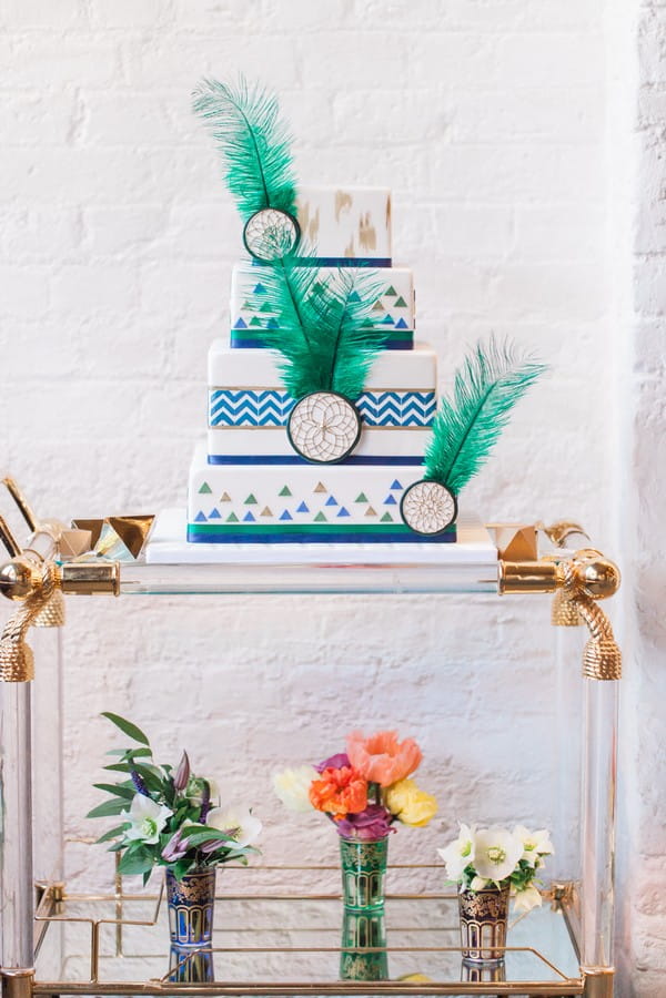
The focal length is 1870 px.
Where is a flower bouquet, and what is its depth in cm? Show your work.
Position in the image: (172, 830)
Edges: (108, 712), (210, 938)
Size in the image = sqrt((210 - 108)^2 + (938 - 712)^2) = 248 px
Real size ≈ 29.5 cm
Depth = focal length * real size / size in the image = 1870 * 29.5 / 248 = 222.4 cm
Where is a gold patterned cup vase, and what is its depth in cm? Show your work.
Position in the image: (191, 907)
Edges: (189, 945), (193, 871)
Size in the image = sqrt((193 - 189)^2 + (945 - 871)^2) = 74 px
Real size ≈ 8.9 cm
Depth = focal length * real size / size in the image = 1870 * 8.9 / 74 = 224.9 cm
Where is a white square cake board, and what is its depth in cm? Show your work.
Position in the image: (315, 552)
Edges: (145, 549), (495, 552)
Size in the image = sqrt((495 - 145)^2 + (552 - 549)^2) = 350 px
Real size ≈ 38.9 cm
Depth = focal length * real size / size in the image = 1870 * 38.9 / 350 = 207.8 cm
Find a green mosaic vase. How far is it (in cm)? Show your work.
Position in the image: (363, 873)
Edges: (362, 910), (364, 842)
Size in the image = sqrt((364 - 362)^2 + (910 - 842)^2) = 68 px
Real size ≈ 8.5 cm
Depth = focal length * real size / size in the image = 1870 * 8.5 / 68 = 233.8 cm
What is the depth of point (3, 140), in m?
2.451
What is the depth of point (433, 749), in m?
2.541
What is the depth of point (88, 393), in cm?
249.0
